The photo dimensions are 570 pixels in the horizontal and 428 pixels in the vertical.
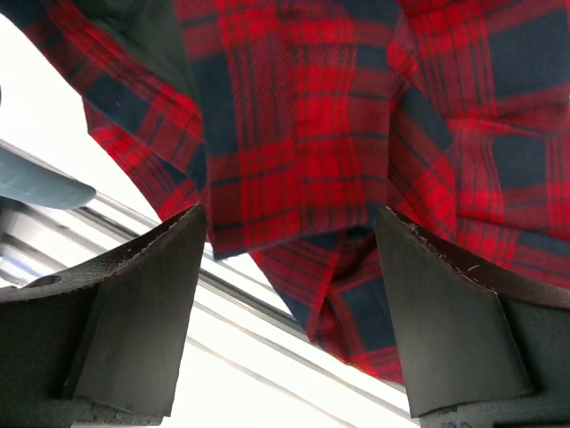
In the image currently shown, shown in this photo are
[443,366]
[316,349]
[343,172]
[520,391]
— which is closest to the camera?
[520,391]

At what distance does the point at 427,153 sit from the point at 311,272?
9.8 cm

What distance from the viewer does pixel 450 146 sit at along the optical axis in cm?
20.4

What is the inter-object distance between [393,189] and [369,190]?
1.14 inches

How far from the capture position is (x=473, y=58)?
0.196m

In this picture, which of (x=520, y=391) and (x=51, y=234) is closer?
(x=520, y=391)

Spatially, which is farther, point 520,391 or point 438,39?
point 438,39

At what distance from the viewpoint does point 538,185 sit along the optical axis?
0.208 m

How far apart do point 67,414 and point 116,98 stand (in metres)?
0.199

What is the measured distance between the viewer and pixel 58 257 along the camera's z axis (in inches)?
11.22

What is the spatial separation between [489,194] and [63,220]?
1.062ft

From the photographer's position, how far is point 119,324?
7.8cm

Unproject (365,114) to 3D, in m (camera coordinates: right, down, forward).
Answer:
(0.041, -0.055, 0.184)

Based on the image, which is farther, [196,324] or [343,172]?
[196,324]

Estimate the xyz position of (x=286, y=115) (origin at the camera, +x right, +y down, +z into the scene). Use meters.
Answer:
(-0.001, -0.052, 0.176)

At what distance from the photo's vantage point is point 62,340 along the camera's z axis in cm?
6.0

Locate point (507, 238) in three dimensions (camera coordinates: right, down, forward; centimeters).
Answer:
(13.8, 1.3, 21.7)

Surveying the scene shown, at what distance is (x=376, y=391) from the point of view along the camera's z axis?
260 mm

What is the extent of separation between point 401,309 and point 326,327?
4.54 inches

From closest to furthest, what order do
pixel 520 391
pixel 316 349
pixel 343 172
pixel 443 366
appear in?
pixel 520 391, pixel 443 366, pixel 343 172, pixel 316 349

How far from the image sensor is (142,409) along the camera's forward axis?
0.309 feet

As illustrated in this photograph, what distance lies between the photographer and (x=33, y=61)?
0.277m

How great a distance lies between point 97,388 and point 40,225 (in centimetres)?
27.9
